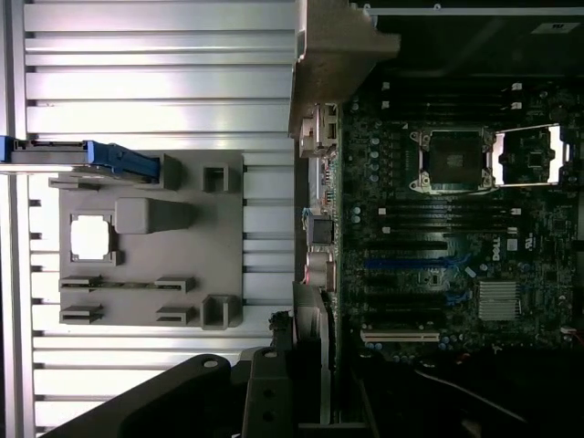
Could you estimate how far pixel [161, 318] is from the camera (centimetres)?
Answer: Maybe 41.0 cm.
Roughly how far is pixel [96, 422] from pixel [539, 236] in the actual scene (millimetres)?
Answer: Around 464 mm, point to point.
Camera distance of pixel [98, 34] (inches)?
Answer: It's 16.7 in away.
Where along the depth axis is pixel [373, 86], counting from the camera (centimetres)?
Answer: Roughly 39.7 cm from the viewpoint.
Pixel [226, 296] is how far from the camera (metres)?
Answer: Approximately 0.426 m.
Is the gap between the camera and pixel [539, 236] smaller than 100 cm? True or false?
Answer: True
